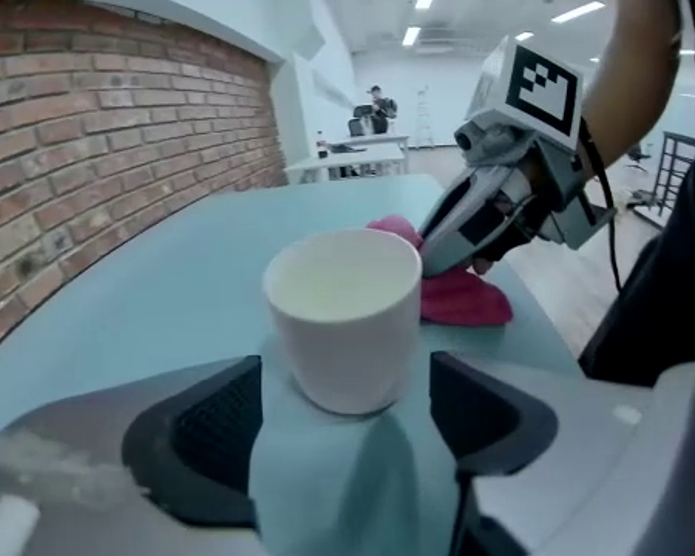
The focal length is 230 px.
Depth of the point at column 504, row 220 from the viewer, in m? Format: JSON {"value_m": 0.144}
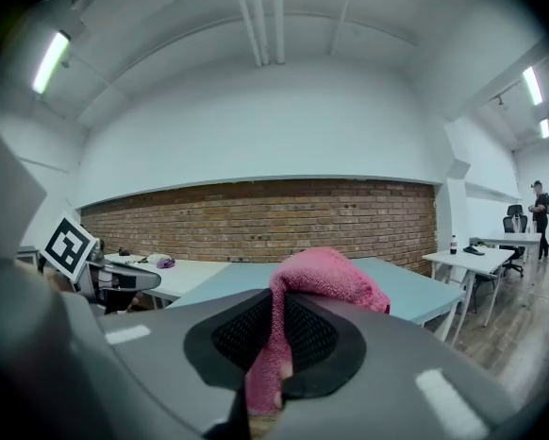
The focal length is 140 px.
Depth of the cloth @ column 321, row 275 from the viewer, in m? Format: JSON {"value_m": 0.093}
